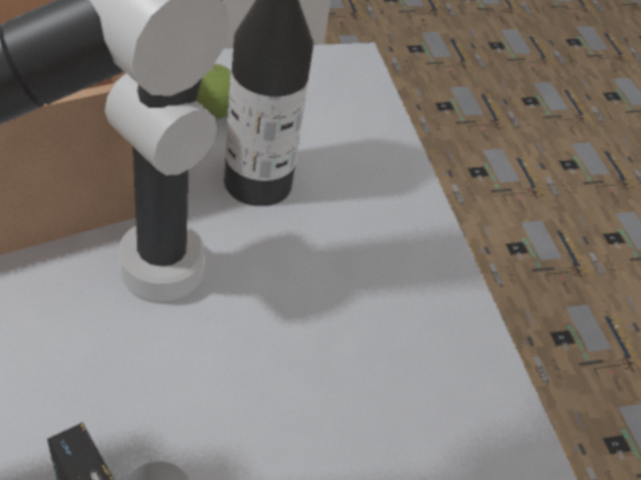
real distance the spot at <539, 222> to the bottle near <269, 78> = 1530 mm
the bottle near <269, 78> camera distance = 787 mm
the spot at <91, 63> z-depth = 444 mm
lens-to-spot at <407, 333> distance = 828 mm
